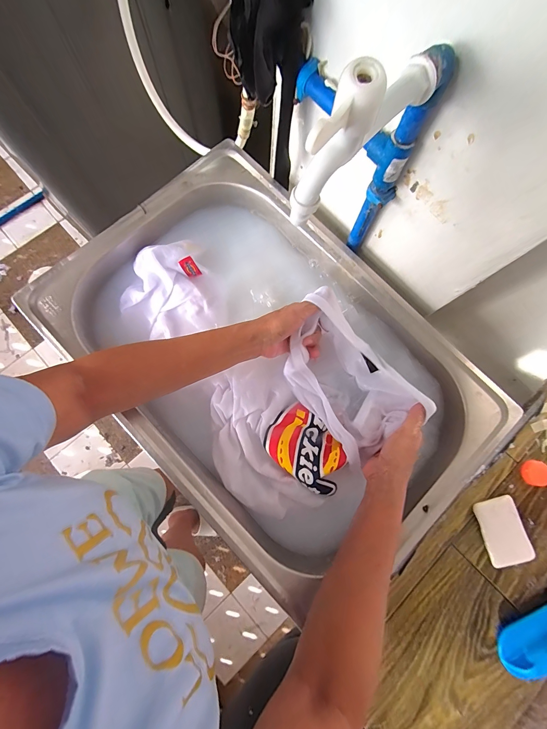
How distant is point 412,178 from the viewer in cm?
34.0

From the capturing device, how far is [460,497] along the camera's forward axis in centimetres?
40.0

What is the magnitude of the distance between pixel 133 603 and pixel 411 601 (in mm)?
332

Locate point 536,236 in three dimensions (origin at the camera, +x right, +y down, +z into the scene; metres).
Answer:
(0.243, -0.118, 0.286)

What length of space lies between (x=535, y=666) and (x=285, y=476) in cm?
32.4

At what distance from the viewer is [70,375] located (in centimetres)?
32.3

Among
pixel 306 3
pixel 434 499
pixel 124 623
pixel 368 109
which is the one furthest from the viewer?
pixel 434 499

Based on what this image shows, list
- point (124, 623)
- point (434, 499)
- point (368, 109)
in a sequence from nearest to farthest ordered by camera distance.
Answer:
point (368, 109) → point (124, 623) → point (434, 499)

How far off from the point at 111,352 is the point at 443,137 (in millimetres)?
404

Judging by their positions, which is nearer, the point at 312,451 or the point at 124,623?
the point at 124,623

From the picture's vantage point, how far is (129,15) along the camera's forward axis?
58.3 centimetres

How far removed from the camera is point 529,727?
14.03 inches

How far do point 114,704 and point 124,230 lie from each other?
0.499 m

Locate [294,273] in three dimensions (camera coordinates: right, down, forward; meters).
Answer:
(0.033, -0.148, 0.501)

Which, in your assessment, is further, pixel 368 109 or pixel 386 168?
pixel 386 168

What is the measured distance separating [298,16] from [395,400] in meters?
0.427

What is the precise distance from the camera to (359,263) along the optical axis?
460 millimetres

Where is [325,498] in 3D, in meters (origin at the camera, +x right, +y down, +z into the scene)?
(0.075, 0.192, 0.447)

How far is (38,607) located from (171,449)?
0.244 metres

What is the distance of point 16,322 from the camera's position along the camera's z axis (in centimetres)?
122.5

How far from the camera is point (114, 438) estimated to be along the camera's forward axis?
3.890 ft

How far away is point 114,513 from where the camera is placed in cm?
26.7

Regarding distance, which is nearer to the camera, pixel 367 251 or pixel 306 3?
pixel 306 3
